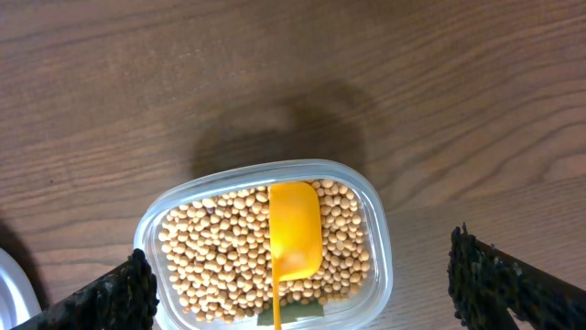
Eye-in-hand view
How far must I translate sideways so my jaws align with the bright yellow scoop at x=294, y=209?
Answer: 2 mm right
The bowl at x=349, y=314 — left of the gripper or not?
Answer: no
Would the hand remain short of the bowl at x=349, y=314 following a 30 mm forward move along its axis?
Answer: yes
How far does the arm still need to advance before the fingertips are even with the bright yellow scoop at x=294, y=209?
Answer: 90 mm
